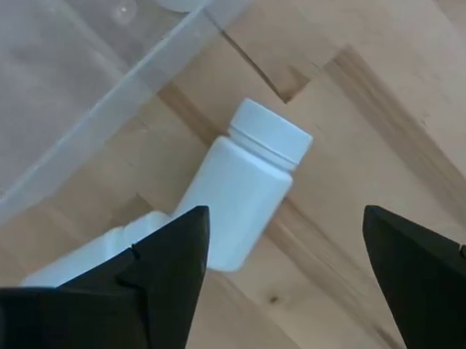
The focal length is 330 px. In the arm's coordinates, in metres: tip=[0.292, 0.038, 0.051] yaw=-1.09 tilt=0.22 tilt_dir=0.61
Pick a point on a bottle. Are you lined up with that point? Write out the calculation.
Bottle: at (241, 183)
Where the gripper would land: (289, 198)
Gap right in the picture: about -0.020 m
Gap up in the picture: about 0.008 m
Picture right, in the arm's axes = (cos(yaw), sin(yaw)) = (cos(-1.09), sin(-1.09)) = (0.462, -0.887)
Picture up, in the arm's axes = (-sin(yaw), cos(yaw)) = (0.887, 0.462)
Move = gap right * picture right + gap up * picture up = -0.020 * (0.462, -0.887) + 0.008 * (0.887, 0.462) = (-0.002, 0.021) m
Goal = tip + move = (0.292, 0.038) + (-0.002, 0.021) = (0.290, 0.059) m
Distance to move = sqrt((-0.002)^2 + 0.021^2) = 0.021 m
Lined up (within 0.02 m)? 0.021 >= 0.02, so no
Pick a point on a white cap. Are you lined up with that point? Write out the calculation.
White cap: at (257, 123)
Where the gripper would land: (289, 198)
Gap right in the picture: about -0.013 m
Gap up in the picture: about 0.033 m
Picture right, in the arm's axes = (cos(yaw), sin(yaw)) = (cos(-1.09), sin(-1.09)) = (0.462, -0.887)
Picture up, in the arm's axes = (-sin(yaw), cos(yaw)) = (0.887, 0.462)
Move = gap right * picture right + gap up * picture up = -0.013 * (0.462, -0.887) + 0.033 * (0.887, 0.462) = (0.023, 0.027) m
Goal = tip + move = (0.292, 0.038) + (0.023, 0.027) = (0.315, 0.065) m
Distance to move = sqrt(0.023^2 + 0.027^2) = 0.035 m
Lined up (within 0.02 m)? 0.035 >= 0.02, so no
